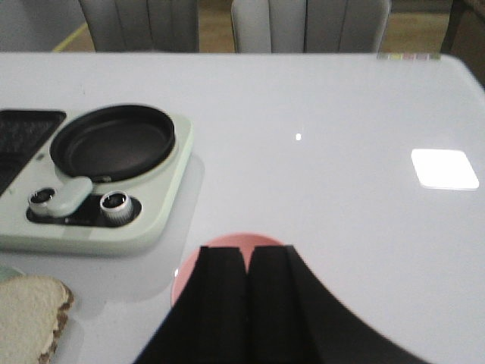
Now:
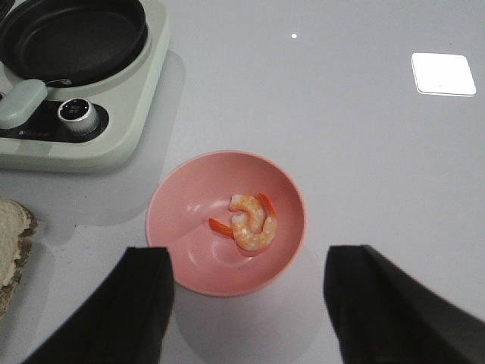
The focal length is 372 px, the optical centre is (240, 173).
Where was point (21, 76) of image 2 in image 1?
[70, 175]
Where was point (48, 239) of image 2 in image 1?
[79, 314]
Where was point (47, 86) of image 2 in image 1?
[92, 182]
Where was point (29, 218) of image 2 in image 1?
[67, 294]
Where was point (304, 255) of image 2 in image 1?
hidden
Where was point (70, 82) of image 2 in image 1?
[109, 178]
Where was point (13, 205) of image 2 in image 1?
[55, 282]
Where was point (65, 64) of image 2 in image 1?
[106, 164]
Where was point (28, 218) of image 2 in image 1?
[67, 294]
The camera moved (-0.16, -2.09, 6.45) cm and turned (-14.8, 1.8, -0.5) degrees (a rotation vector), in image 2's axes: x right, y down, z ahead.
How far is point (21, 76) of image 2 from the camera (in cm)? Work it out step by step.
Same point in image 1: (70, 175)
Lens distortion: small
Corrected for the turn = (70, 175) rotated by (14.8, -1.8, 0.5) degrees = (50, 74)
Disparity in x = 50 − 21 = 29 px
Pixels from centre = 50 − 240 = -190 px
Depth = (focal length × move right − pixels from centre × move ahead) / disparity = (372 × (-0.16) − (-190) × 6.45) / 29 = (-59.52 − (-1225.5)) / 29 = 1165.98 / 29 = 40.2 cm
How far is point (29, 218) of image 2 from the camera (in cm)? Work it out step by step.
Same point in image 1: (67, 294)
Lens distortion: small
Corrected for the turn = (67, 294) rotated by (14.8, -1.8, 0.5) degrees = (61, 193)
Disparity in x = 61 − 29 = 32 px
Pixels from centre = 61 − 240 = -179 px
Depth = (focal length × move right − pixels from centre × move ahead) / disparity = (372 × (-0.16) − (-179) × 6.45) / 32 = (-59.52 − (-1154.55)) / 32 = 1095.03 / 32 = 34.2 cm
